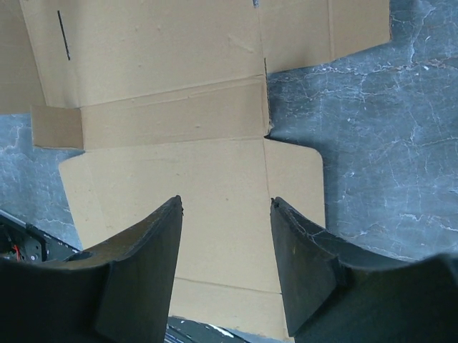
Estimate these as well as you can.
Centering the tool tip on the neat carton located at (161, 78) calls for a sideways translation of 2.9in left.
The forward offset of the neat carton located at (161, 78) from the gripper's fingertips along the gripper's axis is 7.8in.
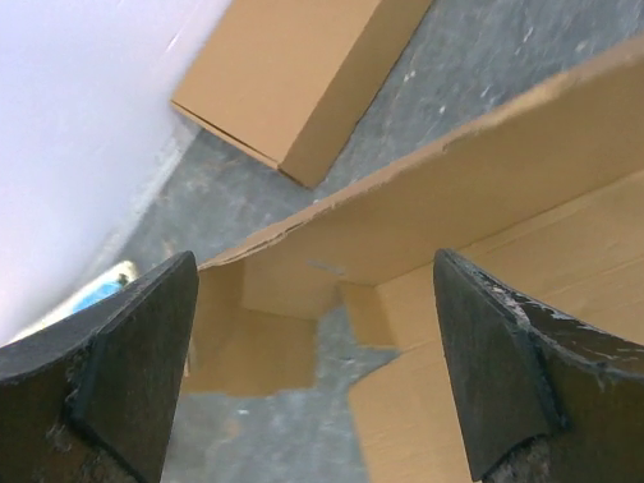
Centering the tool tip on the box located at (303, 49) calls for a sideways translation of 0.3in left.
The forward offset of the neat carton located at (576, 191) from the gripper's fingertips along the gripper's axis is 5.9in.
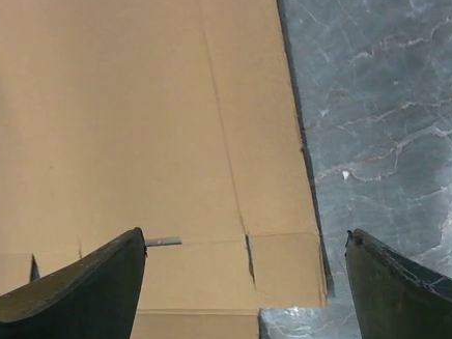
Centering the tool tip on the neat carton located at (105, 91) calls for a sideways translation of 4.7in left.
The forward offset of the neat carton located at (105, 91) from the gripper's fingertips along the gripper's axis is 8.1in.
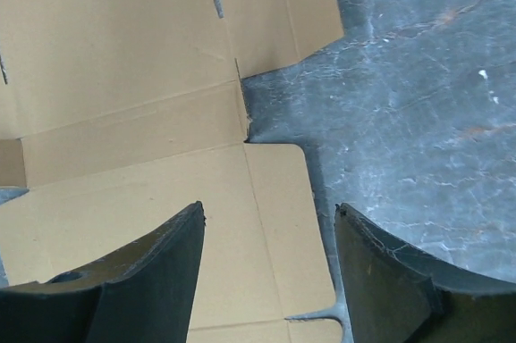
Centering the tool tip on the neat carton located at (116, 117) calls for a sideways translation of 6.3in left.
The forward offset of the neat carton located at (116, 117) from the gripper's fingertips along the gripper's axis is 7.5in.
